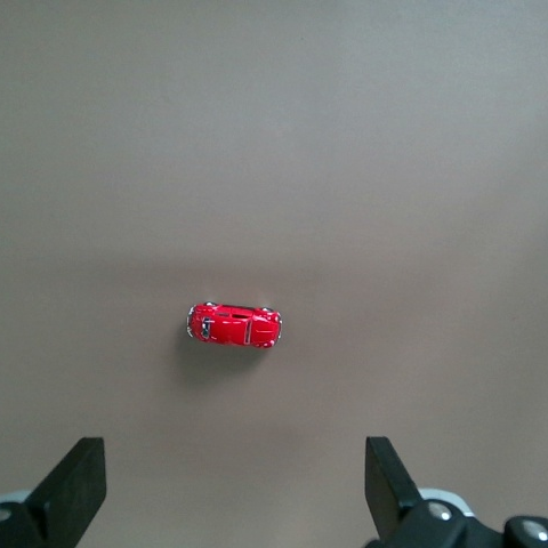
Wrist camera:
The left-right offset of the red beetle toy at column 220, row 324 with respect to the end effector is 1.6 inches left.
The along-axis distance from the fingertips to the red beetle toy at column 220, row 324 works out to 13.8 inches.
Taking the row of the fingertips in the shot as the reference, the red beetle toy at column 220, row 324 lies above it.
